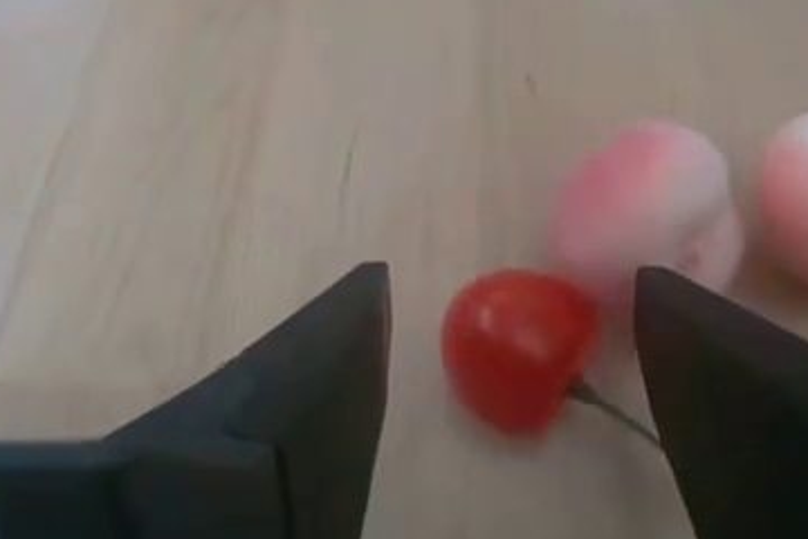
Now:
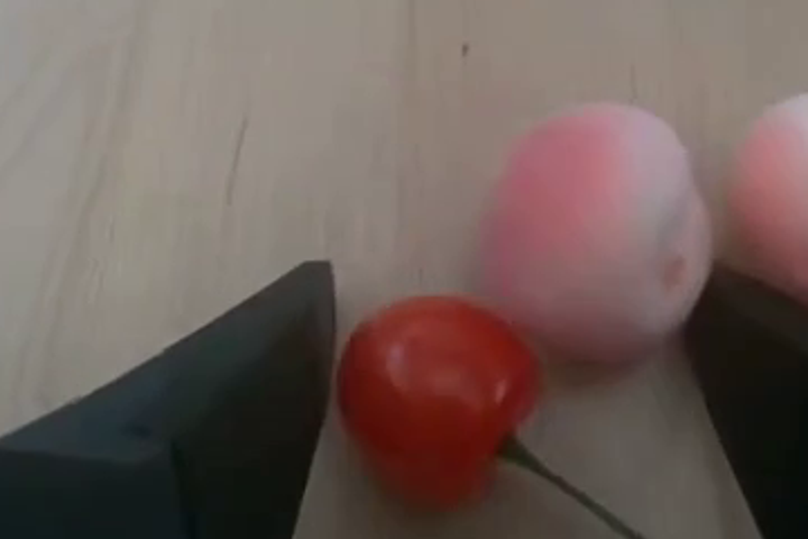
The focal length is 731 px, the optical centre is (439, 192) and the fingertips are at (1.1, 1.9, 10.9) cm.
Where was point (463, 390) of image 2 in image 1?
[539, 344]
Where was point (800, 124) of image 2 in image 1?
[806, 134]
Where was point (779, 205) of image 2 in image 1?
[793, 200]
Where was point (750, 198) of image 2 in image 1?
[773, 195]
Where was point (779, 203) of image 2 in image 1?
[794, 197]
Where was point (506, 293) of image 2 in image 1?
[573, 268]
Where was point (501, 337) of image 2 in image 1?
[569, 303]
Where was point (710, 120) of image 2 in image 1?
[740, 131]
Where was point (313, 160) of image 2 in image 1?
[410, 170]
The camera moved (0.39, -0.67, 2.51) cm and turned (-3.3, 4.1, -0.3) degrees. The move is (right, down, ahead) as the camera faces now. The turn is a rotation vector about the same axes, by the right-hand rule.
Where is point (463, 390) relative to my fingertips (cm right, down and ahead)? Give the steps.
Match in image 1: (539, 344)
Lens distortion: small
Corrected for the turn = (539, 344) rotated by (3.3, -4.1, 0.3) degrees = (485, 300)
Shift in y = 300 − 390 = -90 px
Pixels from centre = 300 − 192 = 108 px
Depth = (focal length × move down − pixels from centre × move ahead) / shift = (731 × (-0.67) − 108 × 2.51) / (-90) = (-489.77 − 271.08) / (-90) = -760.85 / (-90) = 8.5 cm
Right of the camera = (x − centre x) × depth / focal length = (463 − 439) × 8.5 / 731 = 0.3 cm
Down from the camera = (y − centre y) × depth / focal length = (390 − 192) × 8.5 / 731 = 2.3 cm
From the fingertips = (right, down, depth) − fingertips = (0.3, 2.3, 8.5) − (1.1, 1.9, 10.9) = (-0.8, 0.4, -2.4) cm
If I closed now, would that point be between the fingertips? yes
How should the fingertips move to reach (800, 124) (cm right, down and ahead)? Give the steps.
Match in image 1: (806, 134)
Lens distortion: small
Corrected for the turn = (806, 134) rotated by (3.3, -4.1, 0.3) degrees = (745, 96)
Shift in x = 745 − 800 = -55 px
Pixels from centre = 745 − 439 = 306 px
Depth = (focal length × move right − pixels from centre × move ahead) / shift = (731 × 0.39 − 306 × 2.51) / (-55) = (285.09 − 768.06) / (-55) = -482.97 / (-55) = 8.8 cm
Right of the camera = (x − centre x) × depth / focal length = (800 − 439) × 8.8 / 731 = 4.3 cm
Down from the camera = (y − centre y) × depth / focal length = (124 − 192) × 8.8 / 731 = -0.8 cm
From the fingertips = (right, down, depth) − fingertips = (4.3, -0.8, 8.8) − (1.1, 1.9, 10.9) = (3.2, -2.7, -2.1) cm
If I closed now, would that point be between the fingertips? no
